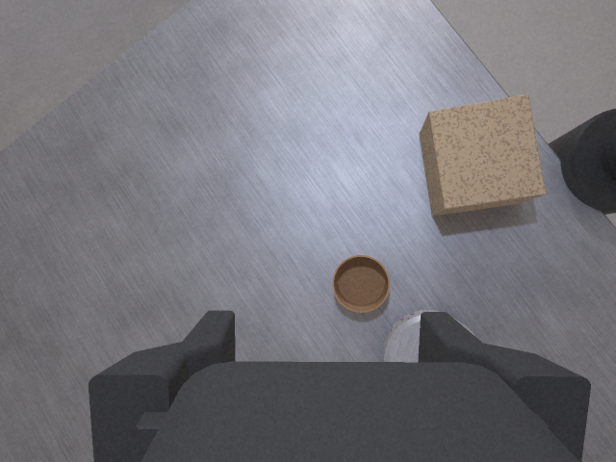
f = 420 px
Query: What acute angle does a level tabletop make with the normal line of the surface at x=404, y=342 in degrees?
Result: 90
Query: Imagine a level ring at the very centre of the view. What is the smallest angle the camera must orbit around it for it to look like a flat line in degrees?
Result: 82
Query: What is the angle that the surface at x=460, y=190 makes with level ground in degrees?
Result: 0
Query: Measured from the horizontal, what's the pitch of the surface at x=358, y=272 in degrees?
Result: 0
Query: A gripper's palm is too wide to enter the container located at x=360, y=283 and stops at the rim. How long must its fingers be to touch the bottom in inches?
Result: 1
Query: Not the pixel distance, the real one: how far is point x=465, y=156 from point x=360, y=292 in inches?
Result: 6
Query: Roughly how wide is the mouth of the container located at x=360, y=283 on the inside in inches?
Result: 2
